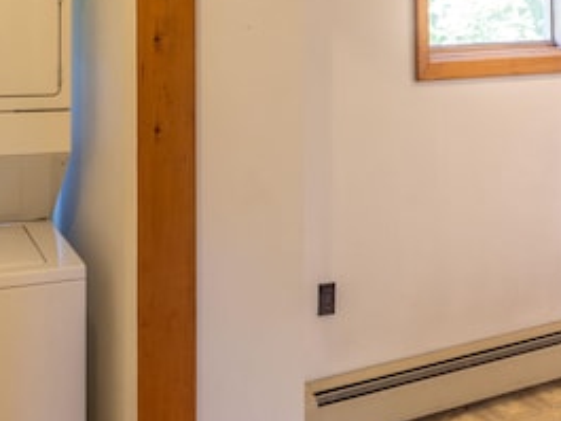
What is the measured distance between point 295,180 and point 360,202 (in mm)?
660

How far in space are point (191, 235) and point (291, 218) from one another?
31 centimetres

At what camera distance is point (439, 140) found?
8.87 feet

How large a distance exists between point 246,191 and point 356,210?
0.77m

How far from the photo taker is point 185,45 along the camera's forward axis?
1.66m

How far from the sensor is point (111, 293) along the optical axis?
6.34ft

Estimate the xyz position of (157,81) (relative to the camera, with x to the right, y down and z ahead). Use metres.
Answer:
(-0.29, -0.31, 1.64)

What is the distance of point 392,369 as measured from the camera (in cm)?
264

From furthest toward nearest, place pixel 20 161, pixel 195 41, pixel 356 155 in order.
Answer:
pixel 356 155, pixel 20 161, pixel 195 41

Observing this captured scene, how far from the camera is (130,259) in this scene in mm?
1745

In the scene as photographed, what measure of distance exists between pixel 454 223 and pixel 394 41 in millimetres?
727

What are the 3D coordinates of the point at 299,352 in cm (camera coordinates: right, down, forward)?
(4, 38, 204)

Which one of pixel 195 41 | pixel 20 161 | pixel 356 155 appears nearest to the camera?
pixel 195 41

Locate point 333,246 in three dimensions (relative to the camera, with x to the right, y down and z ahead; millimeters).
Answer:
(169, 116, 2515)

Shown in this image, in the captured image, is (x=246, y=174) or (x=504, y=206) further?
(x=504, y=206)

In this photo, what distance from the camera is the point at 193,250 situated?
5.83 ft

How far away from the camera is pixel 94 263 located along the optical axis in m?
2.09

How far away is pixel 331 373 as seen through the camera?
2.56 metres

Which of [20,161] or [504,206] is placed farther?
[504,206]

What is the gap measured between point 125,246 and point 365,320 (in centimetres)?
112

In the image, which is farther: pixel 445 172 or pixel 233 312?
pixel 445 172

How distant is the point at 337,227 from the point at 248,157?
0.74m

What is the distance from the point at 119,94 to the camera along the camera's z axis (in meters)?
1.76
